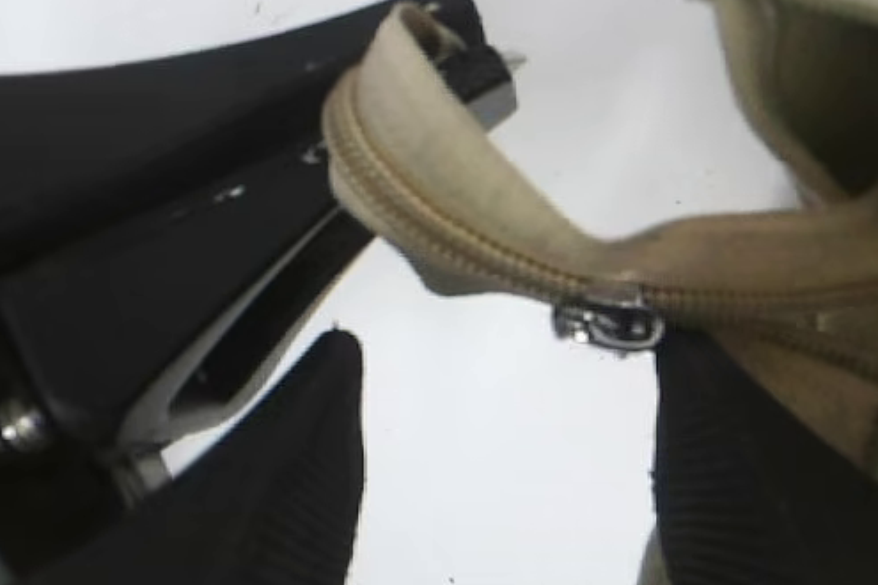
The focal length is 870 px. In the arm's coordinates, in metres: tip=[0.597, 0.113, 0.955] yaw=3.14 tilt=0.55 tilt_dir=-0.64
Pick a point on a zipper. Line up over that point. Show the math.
Zipper: at (479, 236)
Going straight down, the gripper lands at: (743, 234)
Offset right in the picture ≈ 0.003 m
Offset up in the picture ≈ 0.025 m
Picture right, in the arm's axes = (cos(yaw), sin(yaw)) = (cos(3.14), sin(3.14)) = (-1.000, 0.002)
Picture up, in the arm's axes = (-sin(yaw), cos(yaw)) = (-0.002, -1.000)
Move = offset right * picture right + offset up * picture up = 0.003 * (-1.000, 0.002) + 0.025 * (-0.002, -1.000) = (-0.003, -0.025) m
New position = tip + move = (0.597, 0.113) + (-0.003, -0.025) = (0.594, 0.088) m
Length of the move = sqrt((-0.003)^2 + (-0.025)^2) = 0.025 m
Lined up before moving (within 0.02 m)? 0.025 >= 0.02, so no
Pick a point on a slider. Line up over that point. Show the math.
Slider: at (609, 323)
Going straight down, the gripper lands at: (743, 234)
Offset right in the picture ≈ 0.017 m (measured in the arm's xy plane; from this camera angle, the point appears left of the landing spot)
Offset up in the picture ≈ 0.014 m (measured in the arm's xy plane; from this camera angle, the point appears below the landing spot)
Picture right, in the arm's axes = (cos(yaw), sin(yaw)) = (cos(3.14), sin(3.14)) = (-1.000, 0.002)
Picture up, in the arm's axes = (-sin(yaw), cos(yaw)) = (-0.002, -1.000)
Move = offset right * picture right + offset up * picture up = 0.017 * (-1.000, 0.002) + 0.014 * (-0.002, -1.000) = (-0.017, -0.014) m
New position = tip + move = (0.597, 0.113) + (-0.017, -0.014) = (0.580, 0.099) m
Length of the move = sqrt((-0.017)^2 + (-0.014)^2) = 0.022 m
Lined up before moving (within 0.02 m)? 0.022 >= 0.02, so no
